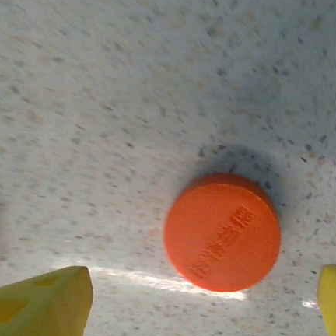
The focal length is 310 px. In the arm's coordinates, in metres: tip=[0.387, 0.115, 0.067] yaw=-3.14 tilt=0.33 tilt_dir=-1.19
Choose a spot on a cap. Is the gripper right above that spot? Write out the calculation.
Cap: pixel (222, 232)
Going straight down, the gripper lands at: (214, 236)
Offset right in the image ≈ 0.003 m
Offset up in the image ≈ 0.002 m
Image right, in the arm's axes = (cos(yaw), sin(yaw)) = (cos(-3.14), sin(-3.14)) = (-1.000, -0.002)
Image up, in the arm's axes = (-sin(yaw), cos(yaw)) = (0.002, -1.000)
Move = offset right · image right + offset up · image up = 0.003 · (-1.000, -0.002) + 0.002 · (0.002, -1.000) = (-0.003, -0.002) m
Target = tip + move = (0.387, 0.115) + (-0.003, -0.002) = (0.384, 0.113) m
Length of the move = √((-0.003)² + (-0.002)²) = 0.004 m
Lined up (within 0.02 m)? 0.004 < 0.02, so yes
